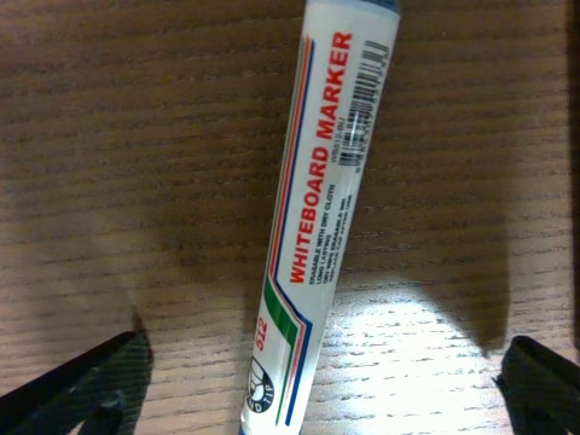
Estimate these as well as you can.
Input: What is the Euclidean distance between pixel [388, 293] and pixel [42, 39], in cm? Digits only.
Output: 8.9
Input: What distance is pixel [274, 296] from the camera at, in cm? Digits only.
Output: 7.9
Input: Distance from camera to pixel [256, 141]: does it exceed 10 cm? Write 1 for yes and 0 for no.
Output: 0
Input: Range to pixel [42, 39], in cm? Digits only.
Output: 7.9
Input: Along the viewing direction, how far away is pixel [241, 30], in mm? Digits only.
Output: 76
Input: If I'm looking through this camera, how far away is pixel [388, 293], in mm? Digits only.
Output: 93
